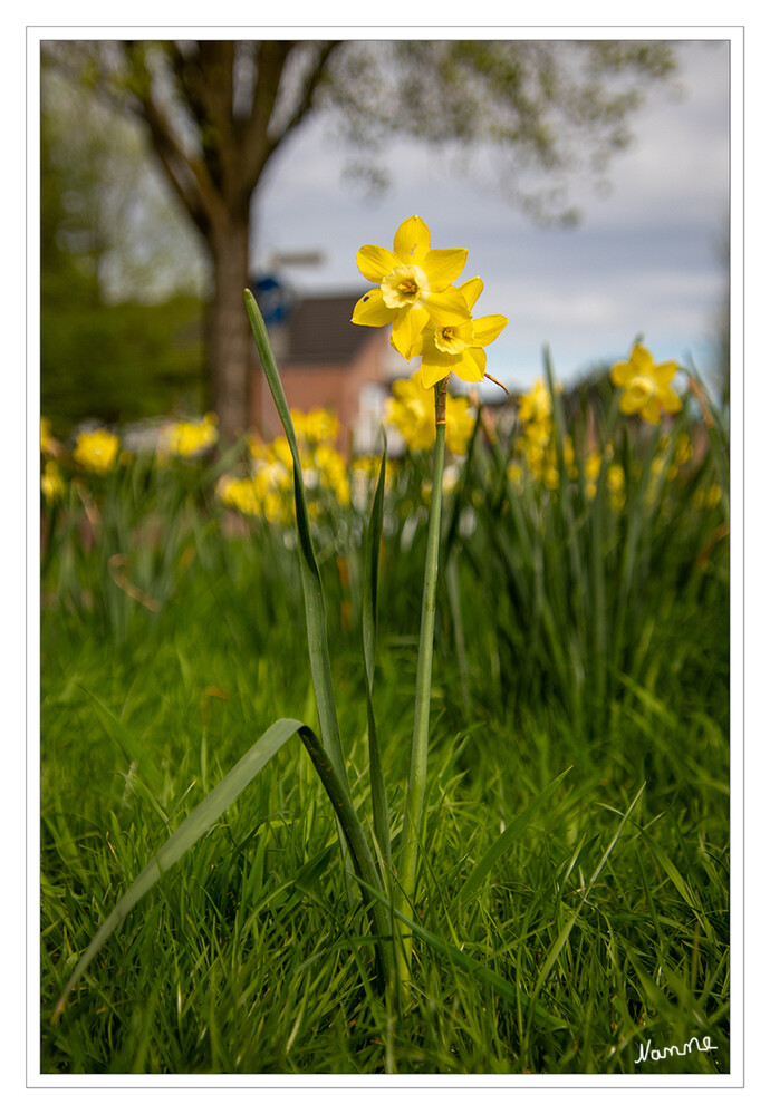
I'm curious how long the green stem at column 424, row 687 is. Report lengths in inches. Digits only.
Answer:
10
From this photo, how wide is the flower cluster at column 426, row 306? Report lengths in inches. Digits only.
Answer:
3
